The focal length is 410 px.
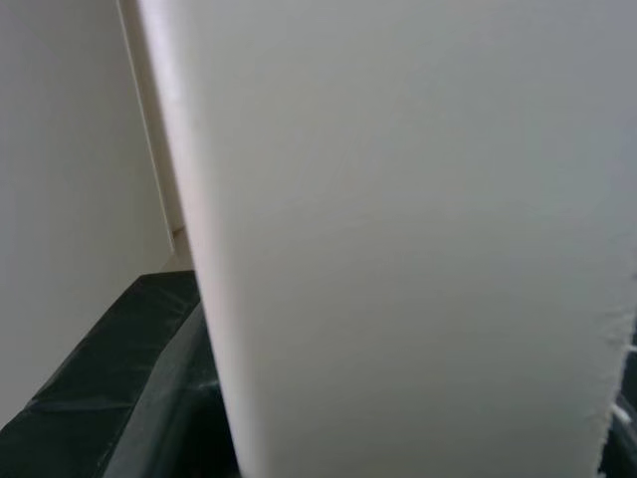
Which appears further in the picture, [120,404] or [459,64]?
[120,404]

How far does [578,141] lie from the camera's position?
40 millimetres

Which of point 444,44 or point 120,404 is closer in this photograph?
point 444,44

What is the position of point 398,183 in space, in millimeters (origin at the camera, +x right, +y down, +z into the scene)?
(8, -5, 42)

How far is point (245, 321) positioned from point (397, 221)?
0.022m

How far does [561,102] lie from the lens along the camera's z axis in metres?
0.039

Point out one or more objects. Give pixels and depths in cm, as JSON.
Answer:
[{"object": "white panel", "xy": [397, 239], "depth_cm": 4.3}]

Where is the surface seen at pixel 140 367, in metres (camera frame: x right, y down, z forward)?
(-0.029, 0.021, 0.064)

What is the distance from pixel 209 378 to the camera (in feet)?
0.183

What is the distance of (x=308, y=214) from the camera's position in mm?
43

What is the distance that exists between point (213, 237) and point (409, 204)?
2.2cm

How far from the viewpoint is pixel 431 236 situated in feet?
0.141

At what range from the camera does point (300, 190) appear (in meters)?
0.042

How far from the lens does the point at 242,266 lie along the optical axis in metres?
0.047

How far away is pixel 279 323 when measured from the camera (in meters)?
0.048

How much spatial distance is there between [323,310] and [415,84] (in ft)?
0.087
